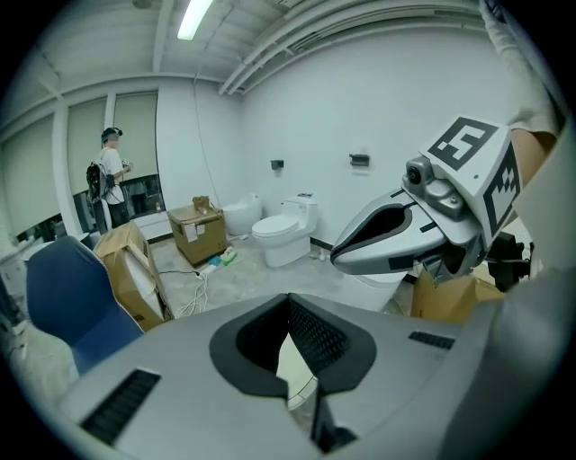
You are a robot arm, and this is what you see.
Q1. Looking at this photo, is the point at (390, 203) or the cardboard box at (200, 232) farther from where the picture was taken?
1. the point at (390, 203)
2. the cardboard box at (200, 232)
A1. 2.

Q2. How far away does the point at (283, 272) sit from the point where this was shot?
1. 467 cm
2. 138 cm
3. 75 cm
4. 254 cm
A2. 2.

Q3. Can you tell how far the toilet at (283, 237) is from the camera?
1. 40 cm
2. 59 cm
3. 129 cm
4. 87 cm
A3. 3.

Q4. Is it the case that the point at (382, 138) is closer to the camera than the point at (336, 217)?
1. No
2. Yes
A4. 2.

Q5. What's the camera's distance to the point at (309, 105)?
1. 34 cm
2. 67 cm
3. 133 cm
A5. 3.

